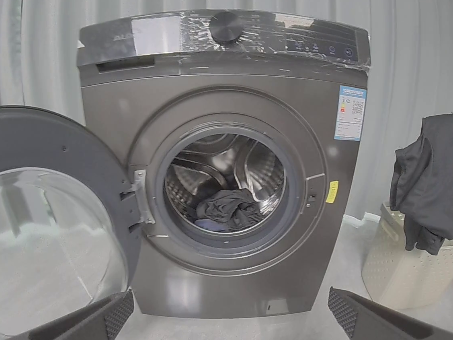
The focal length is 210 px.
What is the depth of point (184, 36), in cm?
31.8
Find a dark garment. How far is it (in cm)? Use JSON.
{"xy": [233, 209], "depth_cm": 61.4}
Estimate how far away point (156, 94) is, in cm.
36.4
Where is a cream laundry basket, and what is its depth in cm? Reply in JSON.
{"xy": [399, 277], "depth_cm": 55.0}
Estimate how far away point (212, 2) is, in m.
0.734
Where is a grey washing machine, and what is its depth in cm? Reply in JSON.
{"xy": [249, 104], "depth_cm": 38.4}
